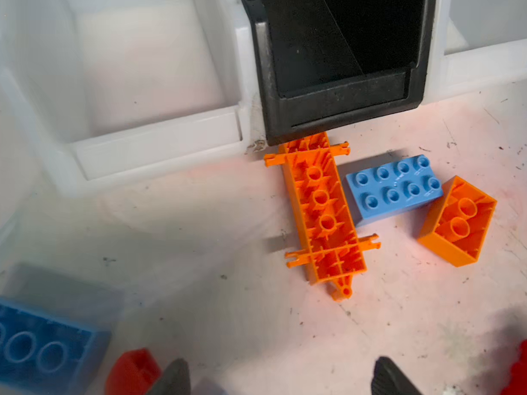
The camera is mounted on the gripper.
Can you measure the mat near column 190, row 236 to the black bin near column 340, row 103?
A: 22.1 cm
B: 13.0 cm
=> B: 13.0 cm
Kindly provide the distance between the upside-down orange brick near column 457, row 219 and the studs-up blue brick near column 394, row 187.
A: 8.8 cm
B: 3.1 cm
C: 6.2 cm
D: 4.4 cm
=> D: 4.4 cm
How long is the studs-up blue brick near column 394, row 187, measured along its longest visible side?
A: 3.2 cm
B: 11.2 cm
C: 21.0 cm
D: 6.0 cm
=> D: 6.0 cm
Edge to edge, how wide is the studs-up blue brick near column 394, row 187?
A: 3.4 cm
B: 1.6 cm
C: 7.1 cm
=> A: 3.4 cm
